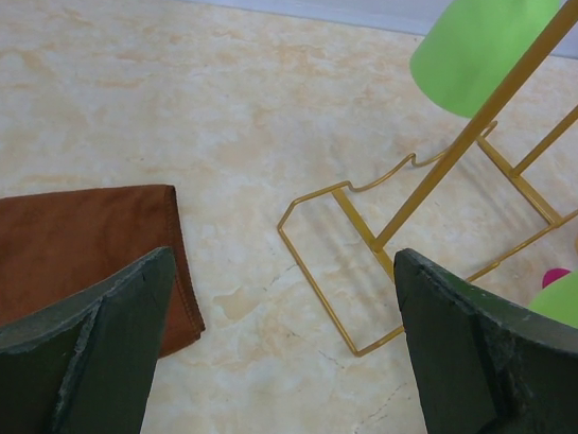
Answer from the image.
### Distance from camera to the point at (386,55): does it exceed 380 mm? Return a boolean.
True

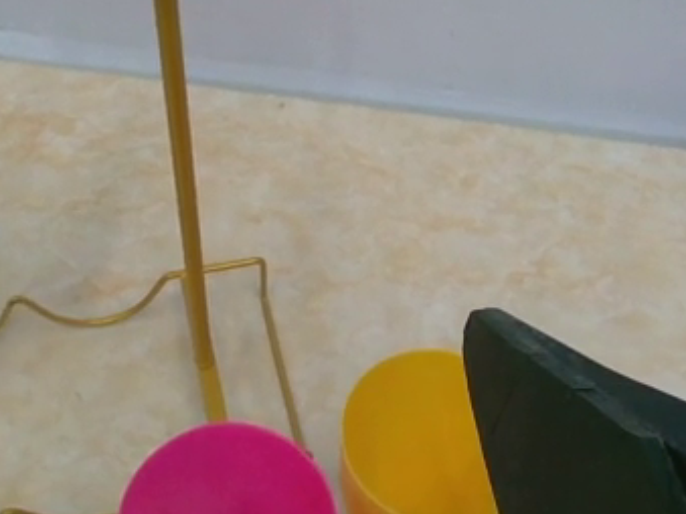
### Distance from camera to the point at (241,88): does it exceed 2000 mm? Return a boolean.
False

